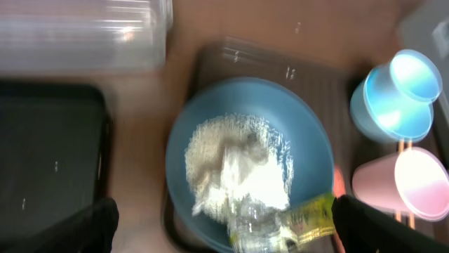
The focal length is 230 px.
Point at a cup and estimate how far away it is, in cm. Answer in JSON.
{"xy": [401, 181], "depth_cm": 26.1}
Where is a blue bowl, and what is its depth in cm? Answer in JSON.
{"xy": [245, 95], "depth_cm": 33.0}
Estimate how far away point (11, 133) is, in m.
0.261
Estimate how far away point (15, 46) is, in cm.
24.4
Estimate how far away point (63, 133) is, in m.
0.273
